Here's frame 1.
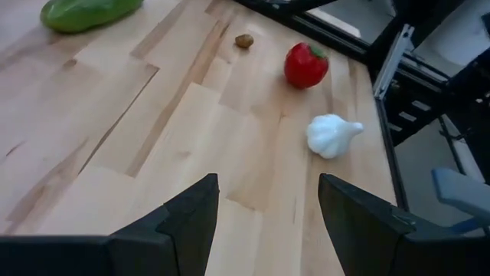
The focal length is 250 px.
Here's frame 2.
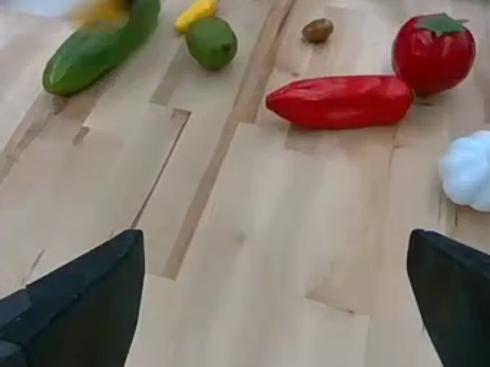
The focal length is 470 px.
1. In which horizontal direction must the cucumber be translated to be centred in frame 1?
Right
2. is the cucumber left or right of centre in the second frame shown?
Left
